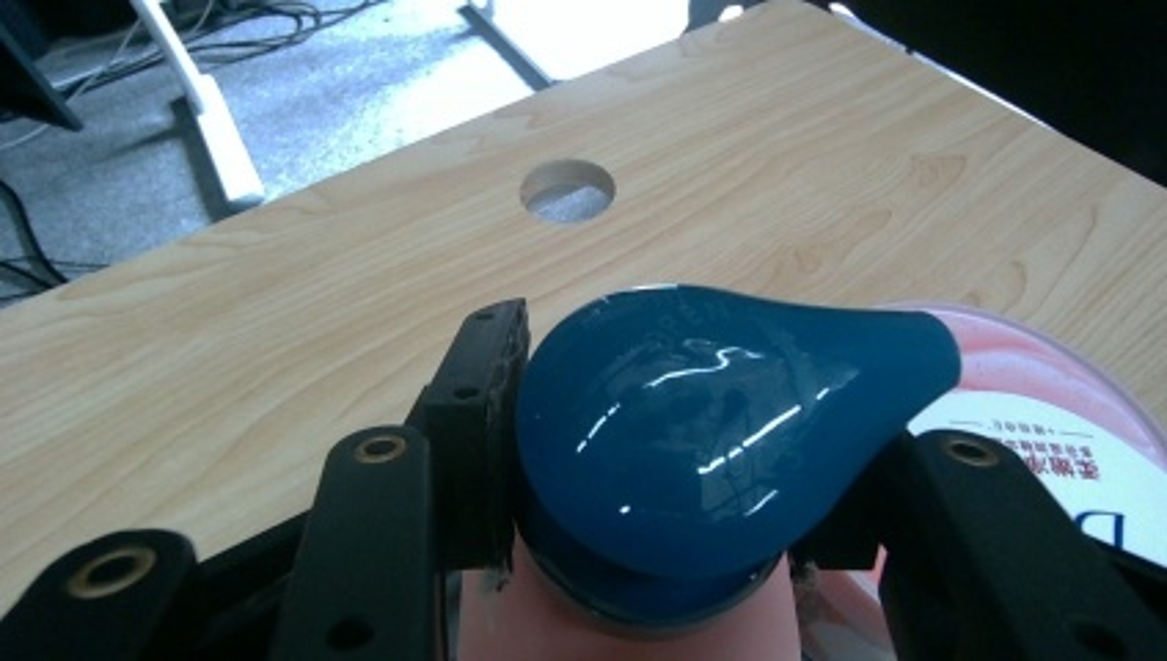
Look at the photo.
Does the shiny blue drop-shaped lid measure wider than 0.9 inches across? Yes or no? Yes
Now find how far the pink-lidded tub at pixel <1036, 397> is from the shiny blue drop-shaped lid at pixel <714, 403>. Roughly is fine. Don't use digits. Five inches
Which is the closer of the two, the pink-lidded tub or the shiny blue drop-shaped lid? The shiny blue drop-shaped lid
